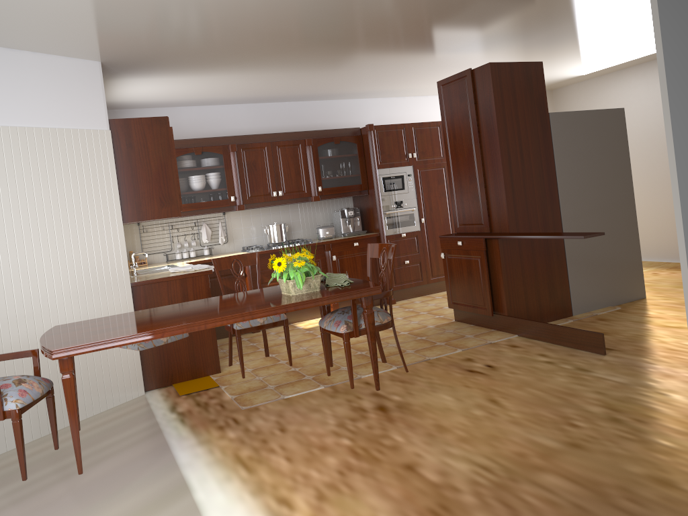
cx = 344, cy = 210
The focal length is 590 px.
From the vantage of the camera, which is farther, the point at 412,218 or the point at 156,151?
the point at 412,218

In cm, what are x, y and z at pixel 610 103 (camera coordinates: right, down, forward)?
(349, -140, 778)

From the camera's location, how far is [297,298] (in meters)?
3.03

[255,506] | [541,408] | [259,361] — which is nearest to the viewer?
[255,506]

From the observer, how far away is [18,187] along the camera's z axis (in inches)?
147

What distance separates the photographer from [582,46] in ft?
19.2

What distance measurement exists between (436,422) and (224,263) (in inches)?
70.0

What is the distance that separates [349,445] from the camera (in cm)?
300

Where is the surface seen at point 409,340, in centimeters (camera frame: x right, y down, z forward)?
(55, 108, 495)

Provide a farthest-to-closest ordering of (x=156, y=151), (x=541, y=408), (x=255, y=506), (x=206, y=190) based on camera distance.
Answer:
(x=206, y=190), (x=156, y=151), (x=541, y=408), (x=255, y=506)

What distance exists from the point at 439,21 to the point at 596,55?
9.51ft

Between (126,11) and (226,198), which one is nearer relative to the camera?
(126,11)

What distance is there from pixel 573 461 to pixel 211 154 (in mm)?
4536

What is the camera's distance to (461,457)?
8.91 ft

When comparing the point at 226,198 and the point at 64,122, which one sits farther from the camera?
the point at 226,198

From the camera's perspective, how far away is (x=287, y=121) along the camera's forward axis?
22.7 ft

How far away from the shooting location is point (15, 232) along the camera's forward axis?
3.68 metres

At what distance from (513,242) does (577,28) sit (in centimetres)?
194

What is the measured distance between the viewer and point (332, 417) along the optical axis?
3.42 meters

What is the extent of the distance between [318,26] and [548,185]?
236 cm

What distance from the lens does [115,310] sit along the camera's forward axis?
13.9 feet

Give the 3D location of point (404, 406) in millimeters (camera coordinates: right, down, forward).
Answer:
(350, 1139, 3458)

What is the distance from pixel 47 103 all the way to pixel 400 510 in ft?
10.9
